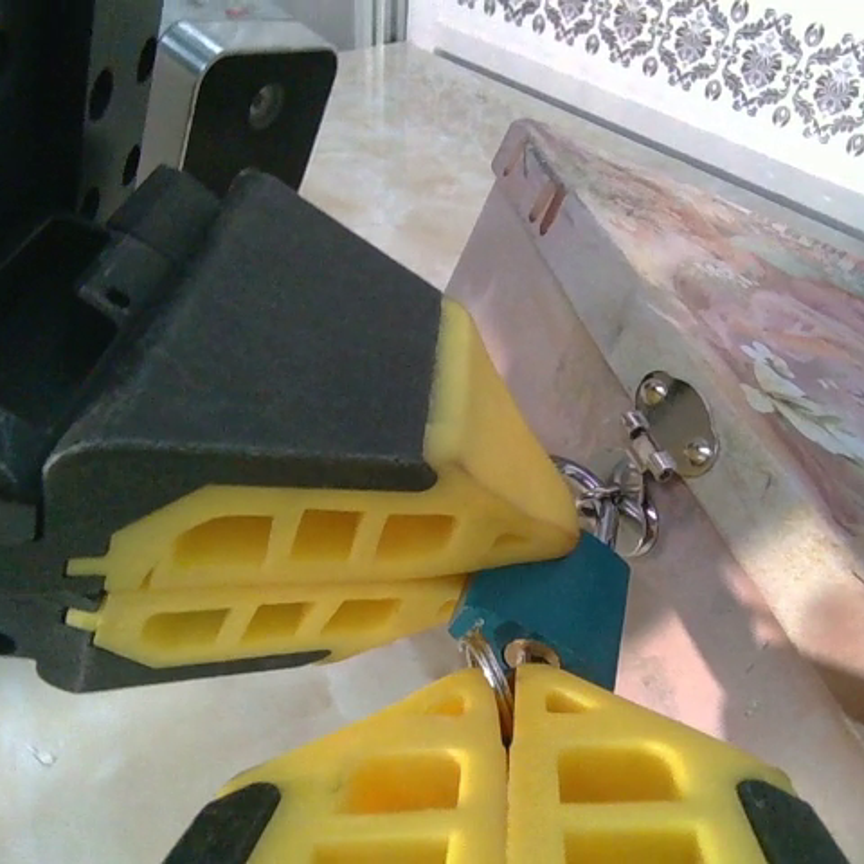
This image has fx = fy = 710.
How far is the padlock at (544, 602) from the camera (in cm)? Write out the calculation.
True size ≈ 2.4 cm
Edges: (465, 590), (625, 615)
Apparent size = sqrt((625 - 465)^2 + (615 - 590)^2) = 162 px
Depth = focal length * true size / apparent size = 710 * 2.4 / 162 = 10.5 cm
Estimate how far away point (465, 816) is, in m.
0.059
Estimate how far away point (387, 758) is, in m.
0.071
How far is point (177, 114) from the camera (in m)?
0.122
